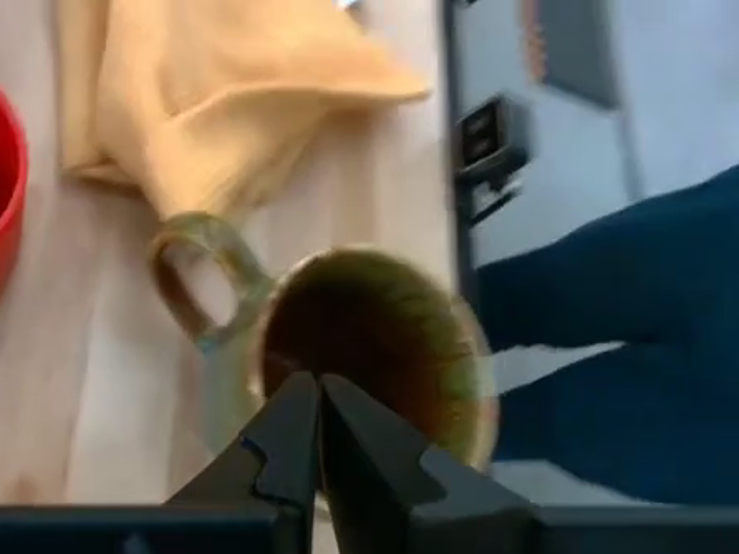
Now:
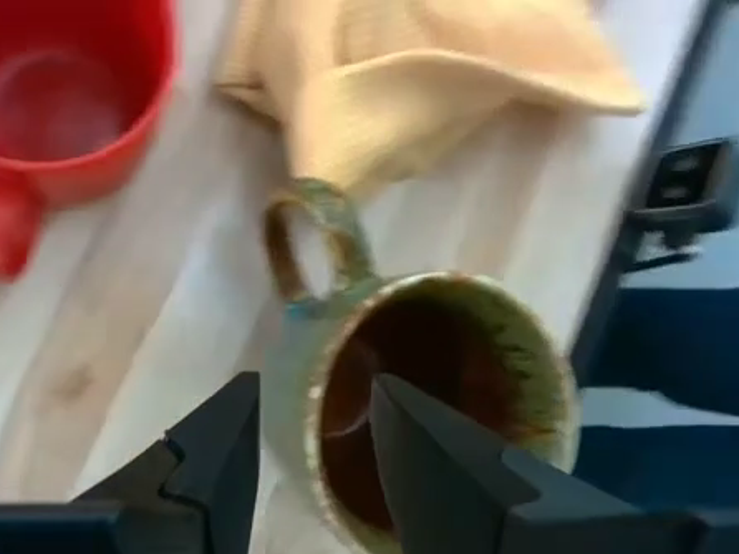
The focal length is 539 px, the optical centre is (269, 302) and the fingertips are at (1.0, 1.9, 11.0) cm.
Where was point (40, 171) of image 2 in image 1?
out of view
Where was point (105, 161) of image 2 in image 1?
out of view
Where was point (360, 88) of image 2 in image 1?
[197, 132]
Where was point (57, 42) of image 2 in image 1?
out of view
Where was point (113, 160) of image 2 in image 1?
out of view
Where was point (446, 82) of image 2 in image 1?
[268, 109]
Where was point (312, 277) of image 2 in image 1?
[214, 311]
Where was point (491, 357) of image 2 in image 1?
[393, 311]
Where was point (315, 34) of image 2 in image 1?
[143, 97]
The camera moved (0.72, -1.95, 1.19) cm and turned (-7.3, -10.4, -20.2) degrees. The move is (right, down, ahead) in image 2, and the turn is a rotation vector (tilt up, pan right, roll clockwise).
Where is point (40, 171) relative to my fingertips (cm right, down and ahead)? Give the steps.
Same point in image 1: out of view, so can't triangulate
Depth ~ 18.7 cm
Right of the camera = (x - centre x) * depth / focal length = (40 - 269) * 18.7 / 539 = -7.9 cm
Down from the camera = (y - centre y) * depth / focal length = (171 - 302) * 18.7 / 539 = -4.5 cm
Offset = (right, down, depth) - fingertips = (-7.9, -4.5, 18.7) - (1.0, 1.9, 11.0) = (-8.9, -6.4, 7.7) cm
Would the fingertips close on that exact spot? no
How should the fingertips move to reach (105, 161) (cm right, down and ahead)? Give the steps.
Same point in image 1: out of view, so can't triangulate
Depth ~ 19.7 cm
Right of the camera = (x - centre x) * depth / focal length = (105 - 269) * 19.7 / 539 = -6.0 cm
Down from the camera = (y - centre y) * depth / focal length = (161 - 302) * 19.7 / 539 = -5.2 cm
Offset = (right, down, depth) - fingertips = (-6.0, -5.2, 19.7) - (1.0, 1.9, 11.0) = (-7.0, -7.1, 8.7) cm
Would the fingertips close on that exact spot? no
